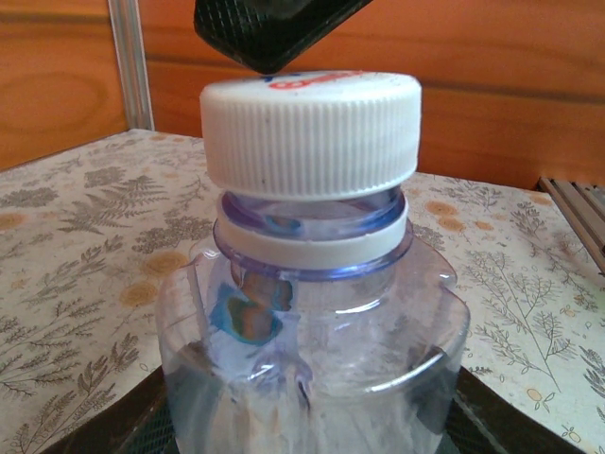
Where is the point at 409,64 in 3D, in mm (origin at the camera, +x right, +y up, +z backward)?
(160, 242, -550)

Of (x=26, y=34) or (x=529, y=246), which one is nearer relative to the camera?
(x=529, y=246)

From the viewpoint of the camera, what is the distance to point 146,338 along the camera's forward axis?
25.0cm

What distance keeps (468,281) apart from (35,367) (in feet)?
1.09

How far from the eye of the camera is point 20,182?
17.96 inches

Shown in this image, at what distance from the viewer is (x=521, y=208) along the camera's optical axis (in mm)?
474

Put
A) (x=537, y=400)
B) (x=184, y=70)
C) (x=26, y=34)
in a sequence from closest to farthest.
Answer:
(x=537, y=400) < (x=26, y=34) < (x=184, y=70)

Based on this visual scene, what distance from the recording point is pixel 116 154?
561 mm

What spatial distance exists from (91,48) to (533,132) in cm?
72.7

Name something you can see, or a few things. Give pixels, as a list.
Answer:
- white cap [310, 133]
- plain bluish bottle [311, 360]

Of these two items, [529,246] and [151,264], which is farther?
[529,246]

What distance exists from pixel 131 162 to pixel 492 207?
1.653ft

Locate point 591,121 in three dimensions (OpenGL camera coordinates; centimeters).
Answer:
(41.1, 14.9, -52.1)

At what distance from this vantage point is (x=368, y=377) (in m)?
0.05

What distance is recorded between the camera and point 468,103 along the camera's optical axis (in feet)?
1.81

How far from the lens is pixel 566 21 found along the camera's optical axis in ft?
1.57

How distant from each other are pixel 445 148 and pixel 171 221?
0.43 m

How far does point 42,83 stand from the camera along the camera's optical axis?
1.822ft
